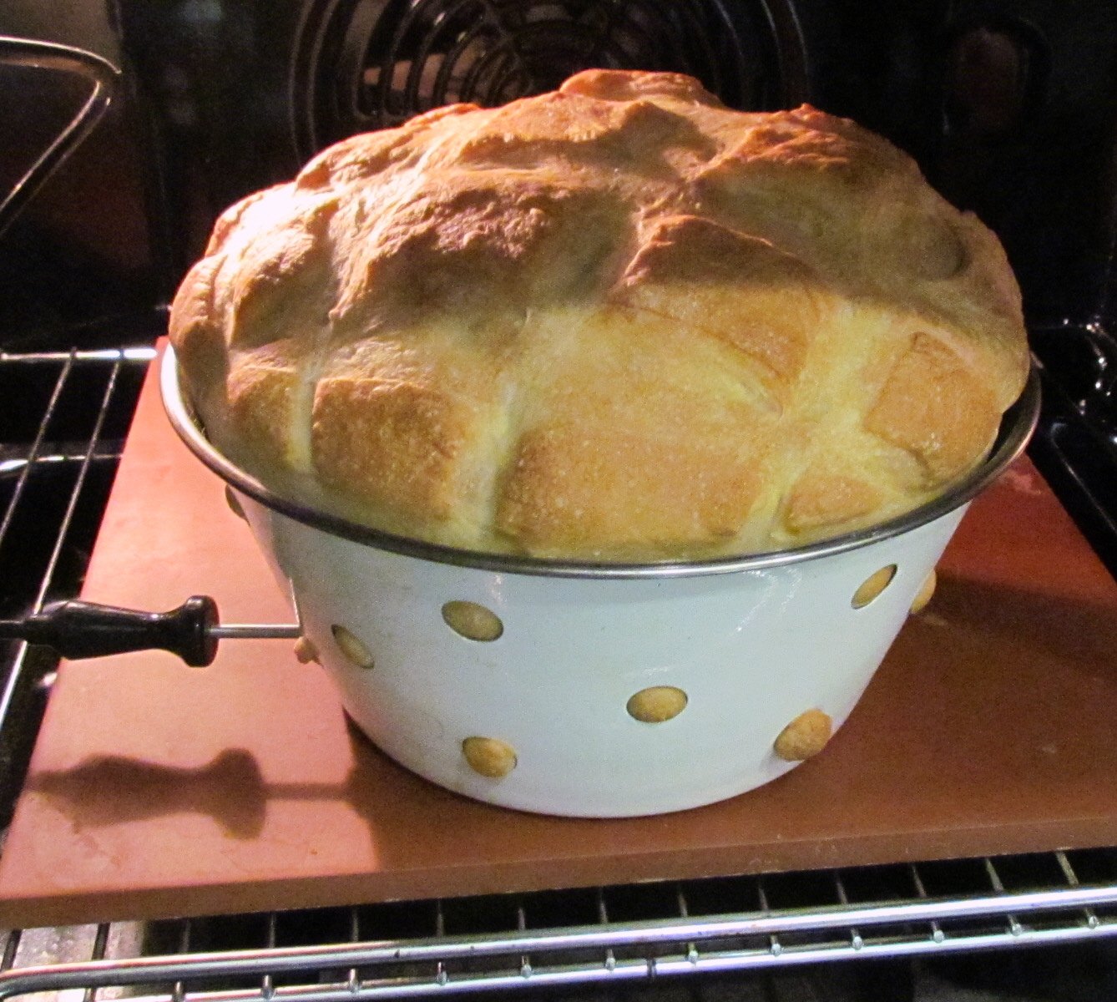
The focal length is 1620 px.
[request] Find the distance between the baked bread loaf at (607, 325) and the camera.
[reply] 0.426 m or so.
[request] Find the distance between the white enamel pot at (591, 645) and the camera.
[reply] 0.442 m or so.
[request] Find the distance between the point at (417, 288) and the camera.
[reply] 0.440 m or so.
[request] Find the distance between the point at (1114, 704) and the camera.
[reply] 0.547 m or so.
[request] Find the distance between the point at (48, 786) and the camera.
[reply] 0.513 m or so.
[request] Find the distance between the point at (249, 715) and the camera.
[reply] 0.542 m or so.
